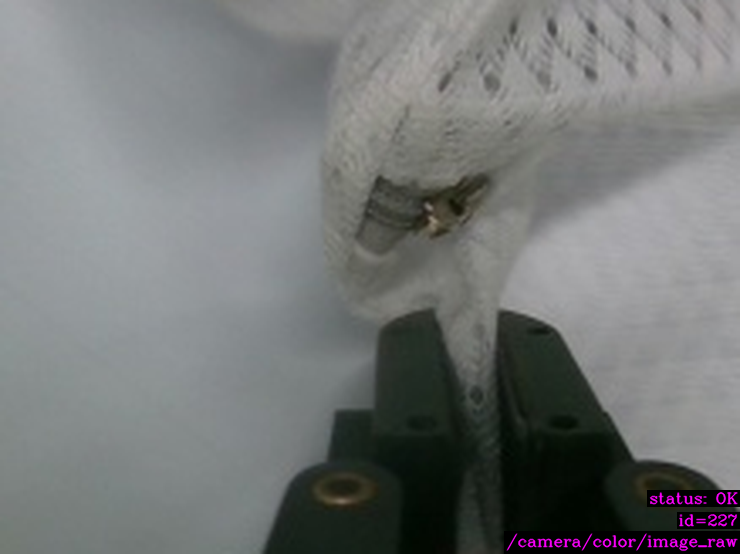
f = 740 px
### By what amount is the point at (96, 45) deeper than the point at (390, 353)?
3.2 cm.

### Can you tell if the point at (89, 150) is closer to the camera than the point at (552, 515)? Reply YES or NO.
NO.

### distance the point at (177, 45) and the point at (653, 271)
8.4 cm.

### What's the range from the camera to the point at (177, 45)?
12.1 cm.

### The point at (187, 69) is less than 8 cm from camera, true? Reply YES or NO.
NO.

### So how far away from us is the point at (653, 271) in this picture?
11.2 cm.

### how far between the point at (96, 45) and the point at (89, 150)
1.7 cm.

